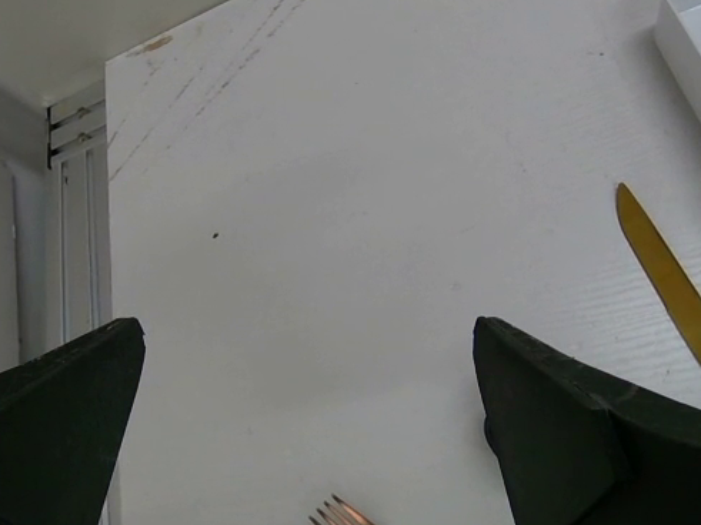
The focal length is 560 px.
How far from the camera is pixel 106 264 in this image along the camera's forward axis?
1.463 ft

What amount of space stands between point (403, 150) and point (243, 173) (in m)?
0.12

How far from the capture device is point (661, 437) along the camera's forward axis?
7.0cm

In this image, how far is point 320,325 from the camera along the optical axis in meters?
0.35

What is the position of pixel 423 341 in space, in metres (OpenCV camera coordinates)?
(0.042, 0.046, 0.329)

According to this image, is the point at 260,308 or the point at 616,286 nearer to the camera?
the point at 616,286

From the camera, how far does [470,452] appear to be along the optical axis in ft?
0.99

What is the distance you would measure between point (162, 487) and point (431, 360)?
0.19 meters

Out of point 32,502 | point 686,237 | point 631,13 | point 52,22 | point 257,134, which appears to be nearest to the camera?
point 32,502

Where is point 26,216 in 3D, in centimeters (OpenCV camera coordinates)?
(-34.8, -5.0, 58.0)

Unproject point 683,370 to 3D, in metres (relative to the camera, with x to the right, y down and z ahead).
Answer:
(0.165, 0.054, 0.282)

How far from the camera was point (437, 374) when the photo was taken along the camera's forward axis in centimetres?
32.0

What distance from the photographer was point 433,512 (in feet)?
0.98

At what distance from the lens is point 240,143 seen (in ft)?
1.38

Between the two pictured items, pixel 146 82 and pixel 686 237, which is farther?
pixel 146 82

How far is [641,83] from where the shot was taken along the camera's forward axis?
1.094ft

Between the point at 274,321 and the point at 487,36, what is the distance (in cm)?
23.7

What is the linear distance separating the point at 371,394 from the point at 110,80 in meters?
0.37

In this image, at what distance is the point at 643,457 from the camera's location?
72 millimetres

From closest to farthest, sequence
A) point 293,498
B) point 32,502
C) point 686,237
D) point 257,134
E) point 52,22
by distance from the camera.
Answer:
point 32,502 < point 686,237 < point 293,498 < point 257,134 < point 52,22

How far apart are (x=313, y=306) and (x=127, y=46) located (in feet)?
1.04

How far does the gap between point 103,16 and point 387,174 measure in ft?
0.96

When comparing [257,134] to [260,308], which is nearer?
[260,308]
